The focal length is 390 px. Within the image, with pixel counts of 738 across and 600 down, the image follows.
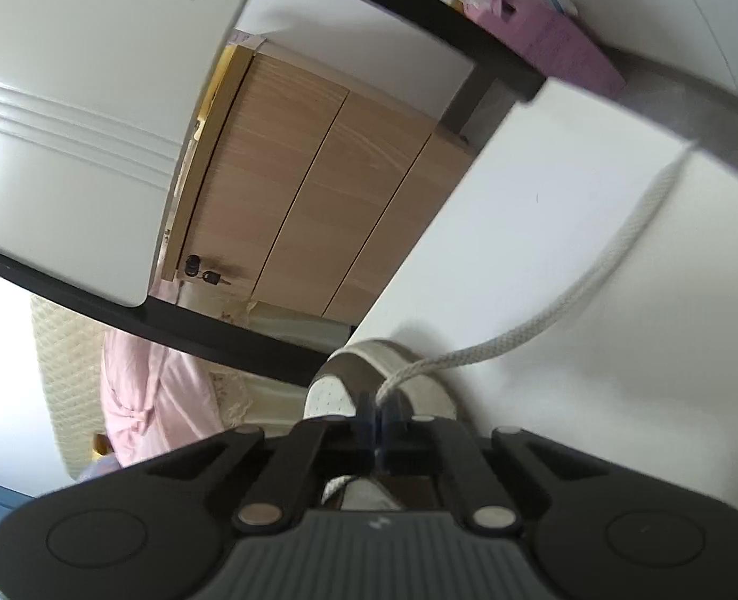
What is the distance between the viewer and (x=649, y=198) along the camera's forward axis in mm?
133

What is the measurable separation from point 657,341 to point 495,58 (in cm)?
18.3

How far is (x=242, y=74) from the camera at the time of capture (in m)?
0.456

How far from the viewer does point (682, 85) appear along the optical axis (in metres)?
0.441

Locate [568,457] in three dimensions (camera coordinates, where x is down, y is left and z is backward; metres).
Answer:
(0.034, -0.043, -0.073)

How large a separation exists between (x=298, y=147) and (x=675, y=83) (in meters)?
0.657

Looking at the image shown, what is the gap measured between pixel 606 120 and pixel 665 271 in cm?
8.9

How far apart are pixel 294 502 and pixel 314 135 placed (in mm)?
556

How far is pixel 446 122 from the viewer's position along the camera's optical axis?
1009 mm

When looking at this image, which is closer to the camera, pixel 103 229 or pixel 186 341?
pixel 103 229

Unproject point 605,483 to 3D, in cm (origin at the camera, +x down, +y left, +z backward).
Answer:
(3.5, -4.5, -6.1)

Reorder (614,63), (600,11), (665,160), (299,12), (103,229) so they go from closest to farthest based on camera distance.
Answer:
(665,160) < (103,229) < (600,11) < (614,63) < (299,12)

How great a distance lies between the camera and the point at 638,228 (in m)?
0.136

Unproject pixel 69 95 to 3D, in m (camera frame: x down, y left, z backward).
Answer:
(-0.140, 0.205, -0.186)

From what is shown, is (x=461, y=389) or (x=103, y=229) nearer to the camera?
(x=461, y=389)

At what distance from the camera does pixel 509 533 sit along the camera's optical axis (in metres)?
0.052

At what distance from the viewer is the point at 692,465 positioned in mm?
93

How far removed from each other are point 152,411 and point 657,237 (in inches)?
28.25

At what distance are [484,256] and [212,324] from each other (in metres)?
0.256

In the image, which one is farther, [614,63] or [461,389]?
[614,63]

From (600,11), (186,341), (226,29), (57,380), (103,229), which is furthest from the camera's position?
(57,380)

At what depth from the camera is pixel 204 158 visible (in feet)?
1.708

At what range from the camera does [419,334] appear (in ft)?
0.859
